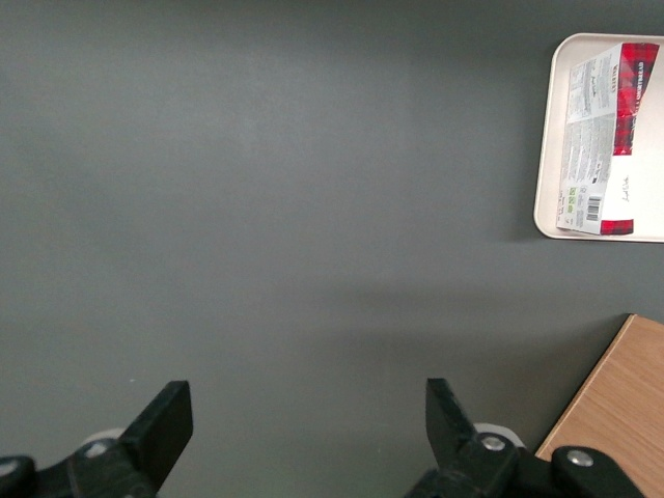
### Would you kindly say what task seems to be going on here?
Robotic tabletop manipulation, exact task unclear

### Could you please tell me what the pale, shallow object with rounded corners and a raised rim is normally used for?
Holding or carrying items

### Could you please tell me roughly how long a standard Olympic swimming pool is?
An Olympic swimming pool is 50 metres long.

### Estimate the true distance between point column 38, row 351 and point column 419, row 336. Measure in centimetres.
56.0 centimetres.

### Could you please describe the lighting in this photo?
Dim and soft, with gentle shadows

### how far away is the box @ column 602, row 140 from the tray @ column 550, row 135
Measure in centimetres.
7.8 centimetres.

